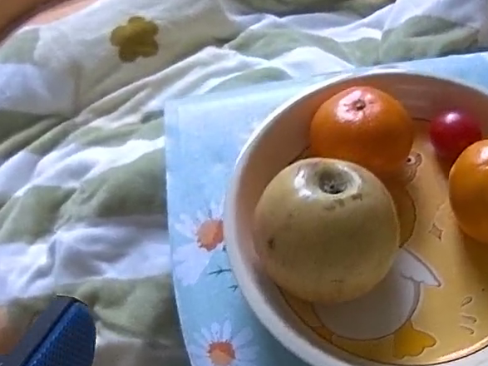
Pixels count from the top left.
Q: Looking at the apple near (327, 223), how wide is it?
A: 6.9 cm.
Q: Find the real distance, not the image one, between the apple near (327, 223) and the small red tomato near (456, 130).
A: 12.1 cm.
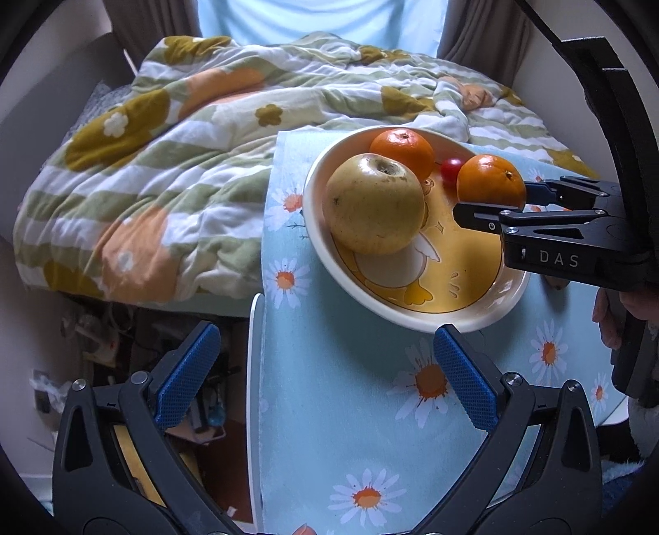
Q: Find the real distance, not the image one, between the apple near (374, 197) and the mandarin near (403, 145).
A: 7.9 cm.
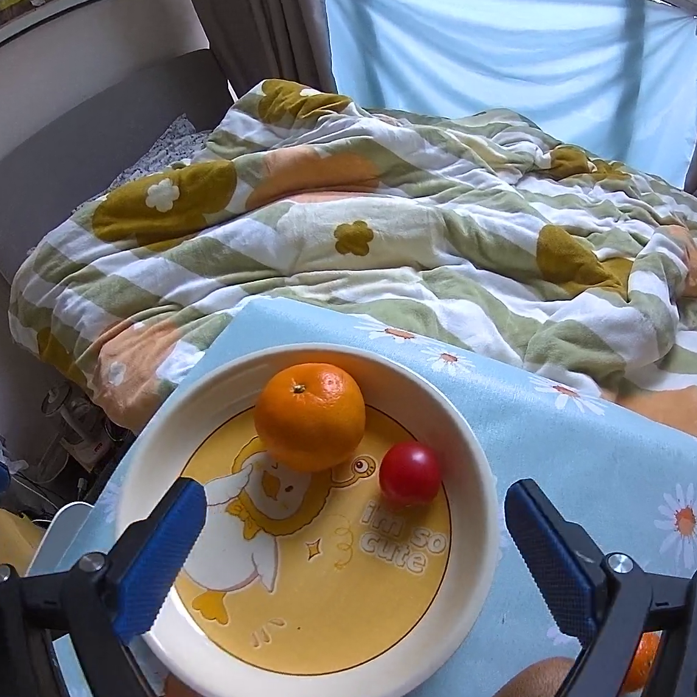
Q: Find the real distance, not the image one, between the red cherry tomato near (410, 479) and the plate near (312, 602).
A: 8.1 cm.
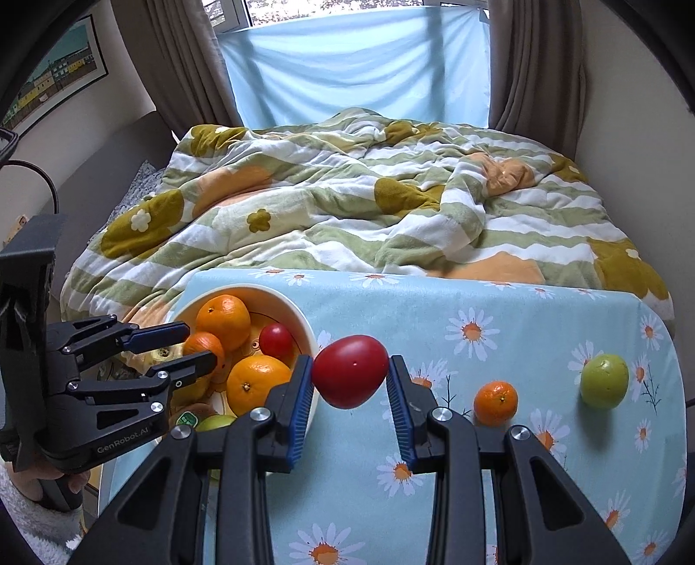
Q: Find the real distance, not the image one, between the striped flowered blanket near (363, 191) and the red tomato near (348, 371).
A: 58.3 cm.
